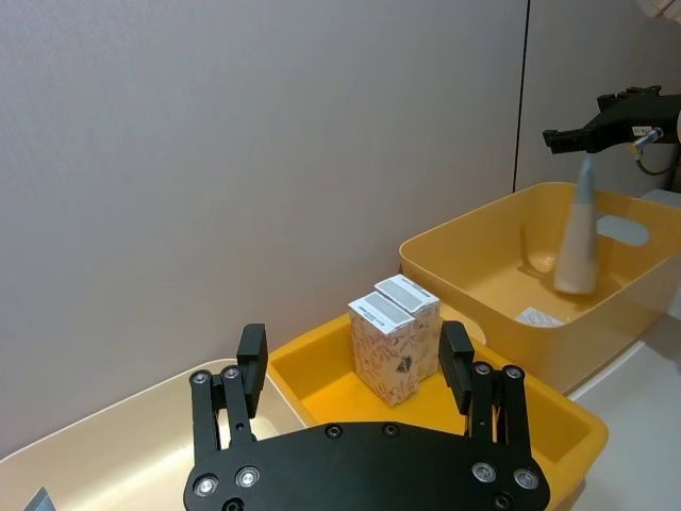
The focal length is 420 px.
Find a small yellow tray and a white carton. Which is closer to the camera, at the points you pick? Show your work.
Small yellow tray: at (311, 367), depth ≈ 43.4 cm
White carton: at (384, 330), depth ≈ 37.5 cm
Comparison: 37.5 < 43.4
Closer: white carton
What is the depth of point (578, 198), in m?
0.513
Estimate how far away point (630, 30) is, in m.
0.572
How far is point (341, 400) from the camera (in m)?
0.439
